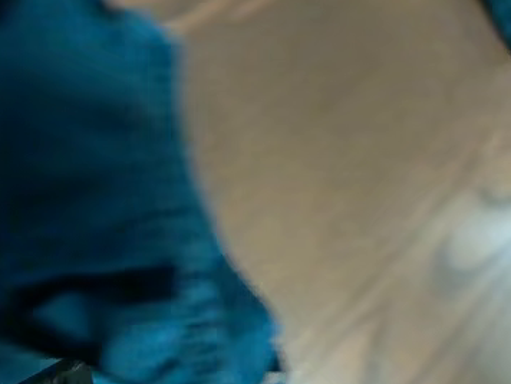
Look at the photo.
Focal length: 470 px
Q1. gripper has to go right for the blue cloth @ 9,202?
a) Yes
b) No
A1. b

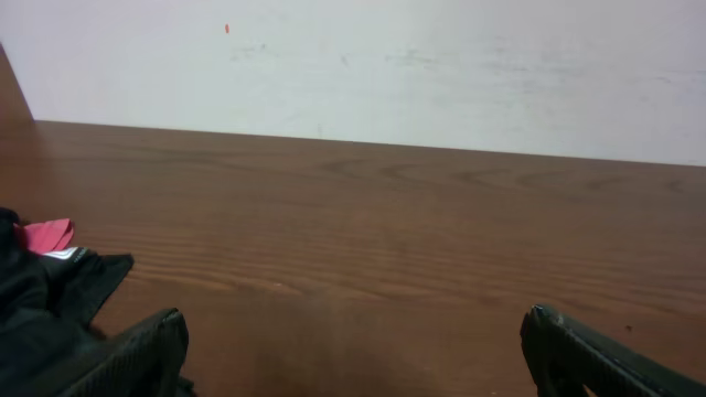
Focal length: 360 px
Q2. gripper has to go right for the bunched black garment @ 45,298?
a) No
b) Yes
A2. a

